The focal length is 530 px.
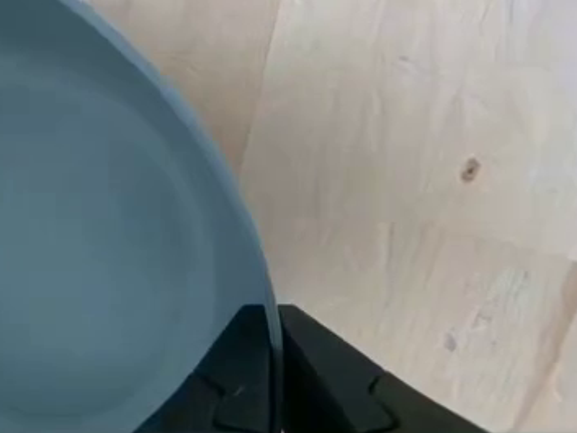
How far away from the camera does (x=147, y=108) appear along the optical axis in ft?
0.403

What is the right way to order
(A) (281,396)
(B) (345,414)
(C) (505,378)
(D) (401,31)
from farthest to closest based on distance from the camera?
(C) (505,378) → (D) (401,31) → (A) (281,396) → (B) (345,414)

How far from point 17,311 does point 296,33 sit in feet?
0.336

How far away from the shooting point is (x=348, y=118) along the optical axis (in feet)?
0.434

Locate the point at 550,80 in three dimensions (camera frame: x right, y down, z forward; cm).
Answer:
(5.9, -3.1, 12.9)

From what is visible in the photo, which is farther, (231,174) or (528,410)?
(528,410)

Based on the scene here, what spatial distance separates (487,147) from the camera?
5.25 inches

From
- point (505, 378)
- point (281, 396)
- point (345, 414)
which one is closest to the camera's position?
point (345, 414)

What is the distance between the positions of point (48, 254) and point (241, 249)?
0.171 ft

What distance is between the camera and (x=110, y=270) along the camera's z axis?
0.437ft

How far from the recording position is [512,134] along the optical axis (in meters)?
0.133

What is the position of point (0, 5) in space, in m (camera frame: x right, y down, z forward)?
(-0.065, -0.048, 0.114)

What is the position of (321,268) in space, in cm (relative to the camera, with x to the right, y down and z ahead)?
(0.8, 1.4, 14.2)

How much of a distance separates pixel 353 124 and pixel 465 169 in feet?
0.094

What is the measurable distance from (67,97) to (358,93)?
70mm

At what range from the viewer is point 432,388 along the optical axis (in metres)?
0.150

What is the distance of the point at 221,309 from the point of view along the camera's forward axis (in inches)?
5.11

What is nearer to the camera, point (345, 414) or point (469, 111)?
point (345, 414)

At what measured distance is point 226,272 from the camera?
12.9 cm

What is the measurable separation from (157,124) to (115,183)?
0.74 inches

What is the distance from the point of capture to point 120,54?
11.9 centimetres

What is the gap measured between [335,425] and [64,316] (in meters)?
0.095

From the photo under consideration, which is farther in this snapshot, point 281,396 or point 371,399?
point 281,396
